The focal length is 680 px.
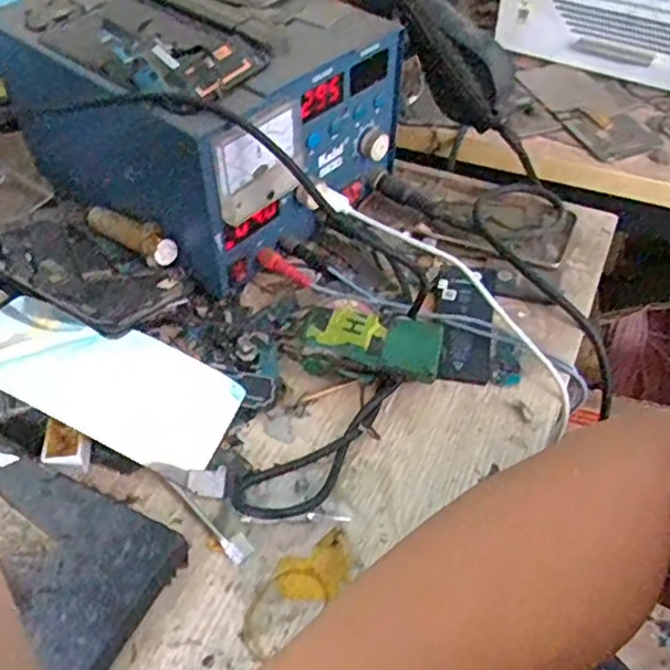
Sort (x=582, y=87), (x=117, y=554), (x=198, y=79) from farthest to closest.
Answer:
1. (x=582, y=87)
2. (x=198, y=79)
3. (x=117, y=554)

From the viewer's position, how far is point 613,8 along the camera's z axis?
61.9cm

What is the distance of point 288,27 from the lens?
1.440 ft

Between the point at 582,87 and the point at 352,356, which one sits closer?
the point at 352,356

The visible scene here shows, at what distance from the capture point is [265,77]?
0.396 m

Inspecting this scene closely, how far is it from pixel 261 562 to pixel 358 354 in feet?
0.424

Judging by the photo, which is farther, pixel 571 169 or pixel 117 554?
pixel 571 169

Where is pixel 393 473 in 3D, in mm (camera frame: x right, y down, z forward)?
(33, 78, 383)

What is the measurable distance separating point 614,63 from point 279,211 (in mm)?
407

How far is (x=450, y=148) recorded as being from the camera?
0.631 meters

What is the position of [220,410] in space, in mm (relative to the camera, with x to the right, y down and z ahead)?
(-67, 44, 397)

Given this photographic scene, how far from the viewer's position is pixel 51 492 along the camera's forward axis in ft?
1.165

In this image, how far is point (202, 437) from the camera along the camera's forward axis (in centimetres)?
38.7

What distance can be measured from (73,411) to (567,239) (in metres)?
0.358

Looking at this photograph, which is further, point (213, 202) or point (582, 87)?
point (582, 87)

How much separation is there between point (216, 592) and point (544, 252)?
323mm

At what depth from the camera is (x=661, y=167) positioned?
581 millimetres

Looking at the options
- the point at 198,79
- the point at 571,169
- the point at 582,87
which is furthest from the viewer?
the point at 582,87

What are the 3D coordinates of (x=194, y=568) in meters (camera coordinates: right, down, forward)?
(-0.073, 0.121, 0.350)

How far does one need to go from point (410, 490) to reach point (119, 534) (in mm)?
155

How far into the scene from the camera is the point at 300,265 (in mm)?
466

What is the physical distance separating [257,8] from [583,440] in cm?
33.8

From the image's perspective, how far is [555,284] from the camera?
46.4 centimetres
